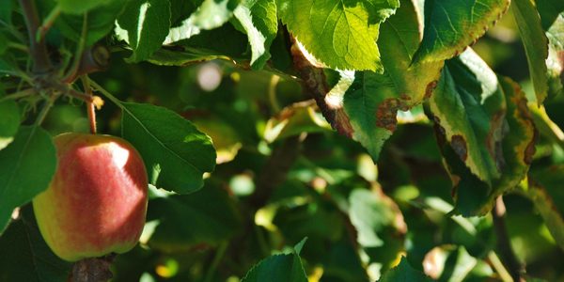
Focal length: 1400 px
Q: What's the overall length of the thin stem located at (78, 51)?
A: 66 millimeters
B: 36 millimeters
A: B
Q: Which one is closer up, the apple stem located at (89, 103) or the leaf located at (471, 113)?
A: the leaf
B: the apple stem
A: B
Q: Is the apple located at (93, 197) small enough across to fit a 140 millimeters opening?
A: Yes
B: No
A: A
Q: 20 millimeters of clearance, enough for the leaf located at (471, 113)?
A: No
B: Yes
A: A
Q: how wide would u say the apple stem located at (89, 103) is
Answer in millimetres.
A: 4 millimeters
